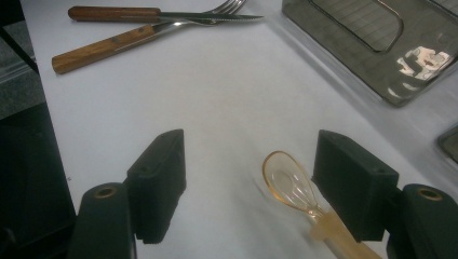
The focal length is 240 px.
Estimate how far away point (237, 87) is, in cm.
20.3
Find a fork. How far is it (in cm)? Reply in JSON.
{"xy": [157, 31], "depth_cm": 22.7}
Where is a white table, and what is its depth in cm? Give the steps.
Location: (215, 97)
Edges: (54, 129), (443, 129)
Size in pixels = 443 − 54 = 389 px
True size ≈ 30.7 cm
Depth = focal length × true size / size in pixels = 240 × 30.7 / 389 = 18.9 cm
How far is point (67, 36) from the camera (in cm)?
24.2
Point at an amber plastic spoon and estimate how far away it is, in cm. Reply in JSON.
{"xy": [291, 186], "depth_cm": 16.3}
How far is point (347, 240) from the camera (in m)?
0.137
